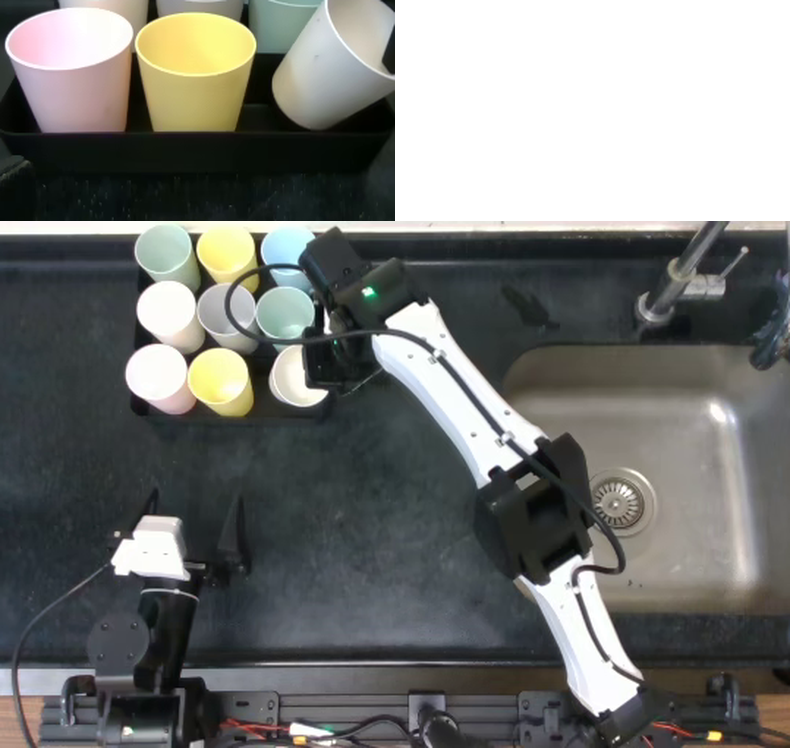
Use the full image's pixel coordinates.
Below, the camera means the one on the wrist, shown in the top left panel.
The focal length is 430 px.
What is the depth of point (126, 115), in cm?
29.6
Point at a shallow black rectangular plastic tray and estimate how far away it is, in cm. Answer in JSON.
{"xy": [201, 149], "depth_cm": 27.2}
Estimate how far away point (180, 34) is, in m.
0.29
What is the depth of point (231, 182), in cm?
28.8
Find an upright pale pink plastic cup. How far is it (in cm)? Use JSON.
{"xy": [69, 72], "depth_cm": 23.7}
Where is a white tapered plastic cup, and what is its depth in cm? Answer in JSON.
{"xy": [332, 66], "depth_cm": 24.6}
